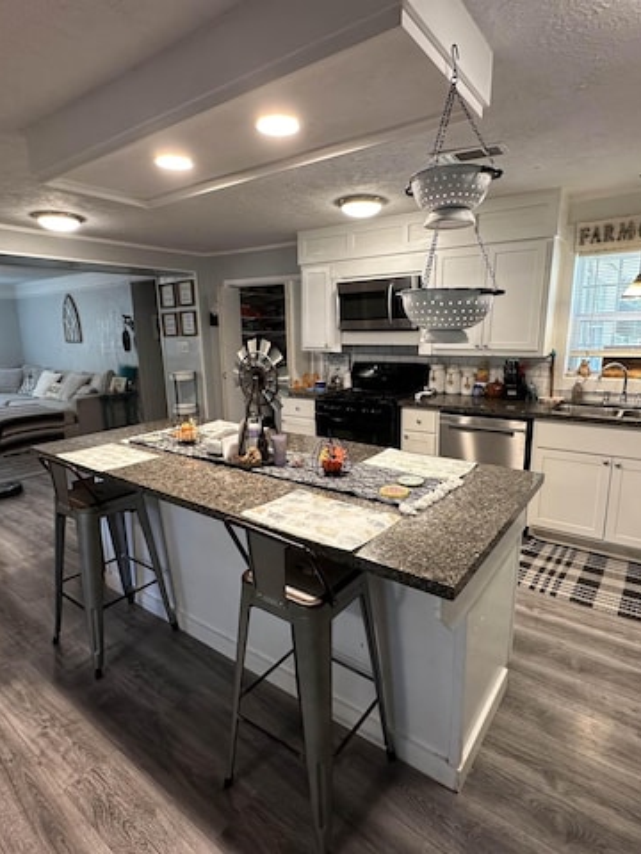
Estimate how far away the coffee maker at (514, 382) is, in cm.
362.3
